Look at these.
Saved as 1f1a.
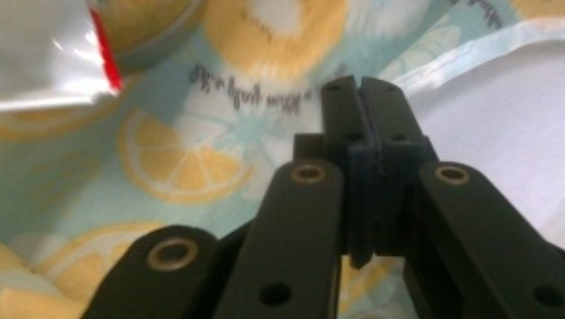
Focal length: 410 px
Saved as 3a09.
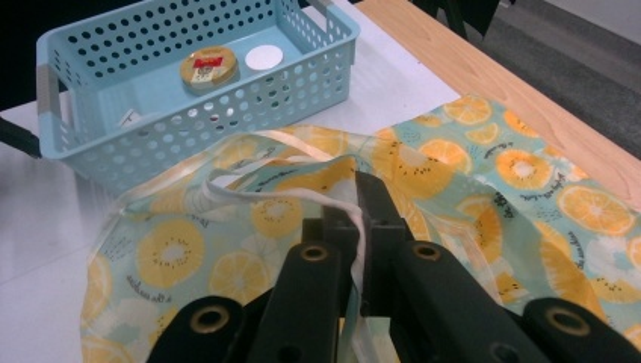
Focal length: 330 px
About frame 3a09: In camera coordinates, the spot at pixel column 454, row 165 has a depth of 311mm.
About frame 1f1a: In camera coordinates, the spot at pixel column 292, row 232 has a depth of 65mm.
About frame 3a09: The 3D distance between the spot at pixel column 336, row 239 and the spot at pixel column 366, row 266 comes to 10mm.
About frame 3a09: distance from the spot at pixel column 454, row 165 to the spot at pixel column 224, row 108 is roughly 220mm
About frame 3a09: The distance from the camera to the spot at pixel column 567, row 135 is 343mm.
